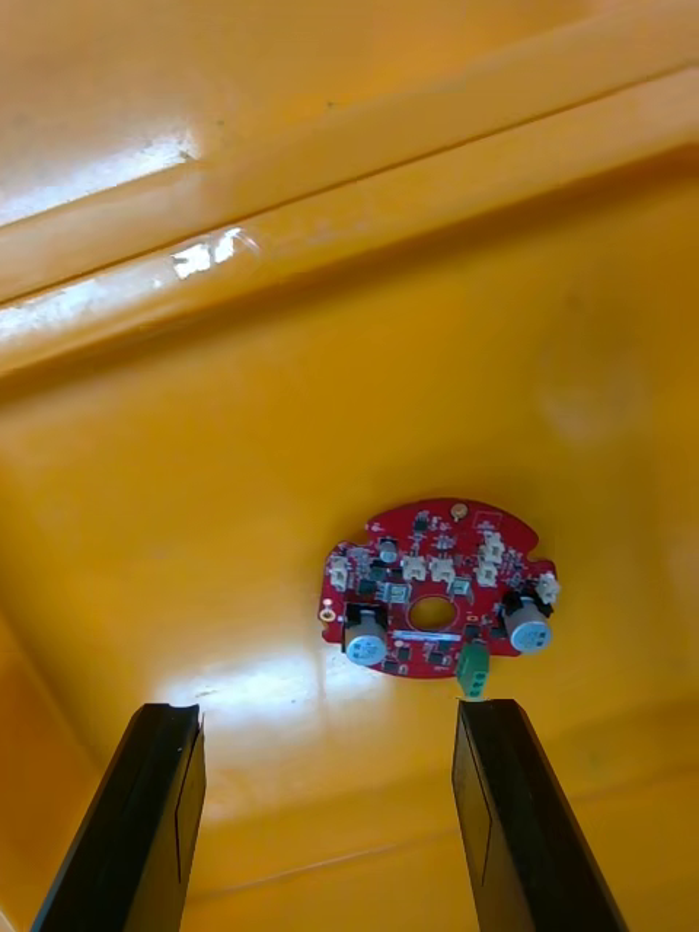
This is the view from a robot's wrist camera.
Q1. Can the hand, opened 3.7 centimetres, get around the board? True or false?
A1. False.

